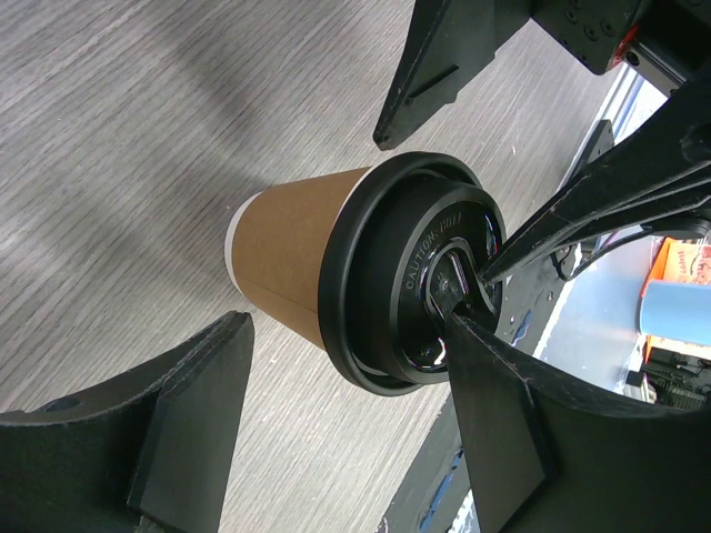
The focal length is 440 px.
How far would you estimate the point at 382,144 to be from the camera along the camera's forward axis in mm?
179

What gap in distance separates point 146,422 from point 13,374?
12.0 centimetres

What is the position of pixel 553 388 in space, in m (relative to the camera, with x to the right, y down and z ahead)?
(0.037, 0.023, 0.082)

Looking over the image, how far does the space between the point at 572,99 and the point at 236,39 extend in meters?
0.400

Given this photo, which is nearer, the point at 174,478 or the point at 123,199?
the point at 174,478

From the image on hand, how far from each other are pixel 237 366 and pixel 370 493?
0.227 meters

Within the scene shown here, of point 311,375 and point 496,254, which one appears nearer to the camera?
point 496,254

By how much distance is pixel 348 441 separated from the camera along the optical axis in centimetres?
28.6

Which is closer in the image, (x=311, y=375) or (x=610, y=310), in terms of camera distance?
(x=311, y=375)

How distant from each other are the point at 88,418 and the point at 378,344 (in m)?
0.085

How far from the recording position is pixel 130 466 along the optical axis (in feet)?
0.224

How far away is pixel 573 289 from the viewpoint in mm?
533

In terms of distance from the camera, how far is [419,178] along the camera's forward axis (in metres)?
0.145

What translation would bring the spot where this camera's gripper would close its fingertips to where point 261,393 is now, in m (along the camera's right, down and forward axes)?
(-0.047, 0.048, 0.083)

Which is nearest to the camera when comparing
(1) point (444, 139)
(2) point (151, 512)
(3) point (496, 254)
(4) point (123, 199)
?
(2) point (151, 512)

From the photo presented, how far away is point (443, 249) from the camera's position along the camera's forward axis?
0.467 ft

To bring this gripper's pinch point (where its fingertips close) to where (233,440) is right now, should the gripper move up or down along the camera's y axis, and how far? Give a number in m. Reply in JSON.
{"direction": "down", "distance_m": 0.032}

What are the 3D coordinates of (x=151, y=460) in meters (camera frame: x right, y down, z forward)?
(-0.036, 0.033, 0.075)

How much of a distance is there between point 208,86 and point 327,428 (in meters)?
0.202

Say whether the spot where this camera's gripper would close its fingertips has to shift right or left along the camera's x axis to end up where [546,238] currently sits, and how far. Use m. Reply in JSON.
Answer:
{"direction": "right", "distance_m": 0.062}

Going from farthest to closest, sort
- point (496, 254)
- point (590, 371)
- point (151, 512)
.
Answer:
1. point (590, 371)
2. point (496, 254)
3. point (151, 512)

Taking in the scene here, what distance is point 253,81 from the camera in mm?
204

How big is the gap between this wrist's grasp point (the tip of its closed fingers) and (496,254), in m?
0.057

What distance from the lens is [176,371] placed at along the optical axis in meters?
0.092

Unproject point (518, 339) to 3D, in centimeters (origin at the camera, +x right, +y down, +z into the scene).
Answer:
(16.4, 7.2, 44.2)

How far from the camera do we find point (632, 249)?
697 millimetres

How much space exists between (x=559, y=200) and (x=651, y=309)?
2.619 ft
